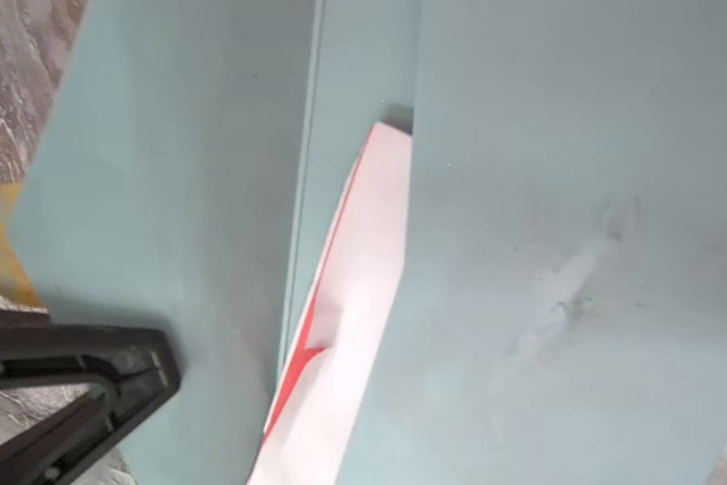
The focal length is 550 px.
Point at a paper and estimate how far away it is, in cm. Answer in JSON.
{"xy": [313, 415], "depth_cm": 16.3}
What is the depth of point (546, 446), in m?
0.15
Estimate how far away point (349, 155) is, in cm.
14.1
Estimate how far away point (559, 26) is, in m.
0.12
